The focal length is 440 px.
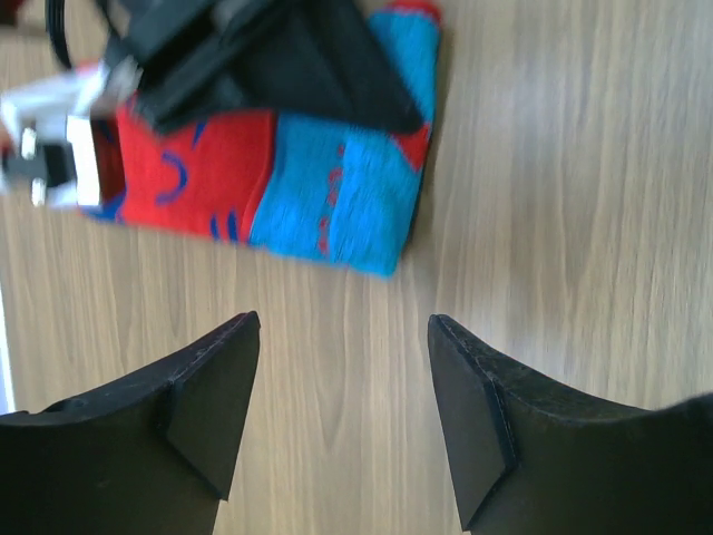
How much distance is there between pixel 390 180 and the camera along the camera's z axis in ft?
0.72

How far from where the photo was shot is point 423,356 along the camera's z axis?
24.5 cm

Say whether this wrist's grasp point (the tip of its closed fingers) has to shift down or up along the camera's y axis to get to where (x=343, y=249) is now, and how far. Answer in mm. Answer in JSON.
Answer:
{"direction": "up", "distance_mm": 29}

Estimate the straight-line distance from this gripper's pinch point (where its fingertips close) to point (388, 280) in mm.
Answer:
104

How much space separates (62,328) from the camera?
1.441 ft

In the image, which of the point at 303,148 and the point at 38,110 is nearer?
the point at 38,110

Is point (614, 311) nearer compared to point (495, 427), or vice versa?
point (495, 427)

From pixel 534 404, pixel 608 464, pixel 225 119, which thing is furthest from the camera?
pixel 225 119

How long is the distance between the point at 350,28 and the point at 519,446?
7.12 inches

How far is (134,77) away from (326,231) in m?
0.11

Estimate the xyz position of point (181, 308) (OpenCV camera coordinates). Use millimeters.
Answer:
(-141, 27, 343)

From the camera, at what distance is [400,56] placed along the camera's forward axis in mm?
210

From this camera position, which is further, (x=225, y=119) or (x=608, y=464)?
(x=225, y=119)

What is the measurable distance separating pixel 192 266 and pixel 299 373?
120mm

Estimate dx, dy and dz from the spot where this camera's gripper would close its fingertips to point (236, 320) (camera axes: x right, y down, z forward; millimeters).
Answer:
(-32, -2, -14)

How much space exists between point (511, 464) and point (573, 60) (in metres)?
0.19

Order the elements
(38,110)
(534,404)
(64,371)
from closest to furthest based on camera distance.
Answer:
(534,404), (38,110), (64,371)

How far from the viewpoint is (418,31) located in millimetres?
208

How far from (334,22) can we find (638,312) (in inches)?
7.20

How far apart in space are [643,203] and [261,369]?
0.25 meters

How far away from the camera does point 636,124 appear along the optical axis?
0.600ft

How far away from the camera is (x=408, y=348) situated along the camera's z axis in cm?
24.9

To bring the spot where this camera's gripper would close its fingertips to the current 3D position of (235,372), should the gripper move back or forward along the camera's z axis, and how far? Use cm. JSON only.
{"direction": "back", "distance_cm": 2.4}

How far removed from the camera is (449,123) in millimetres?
222

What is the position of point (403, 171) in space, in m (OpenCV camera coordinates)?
(0.022, -0.052, 0.220)

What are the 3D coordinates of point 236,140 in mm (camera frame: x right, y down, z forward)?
(-77, -83, 272)

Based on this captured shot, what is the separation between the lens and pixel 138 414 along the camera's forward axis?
0.07 metres
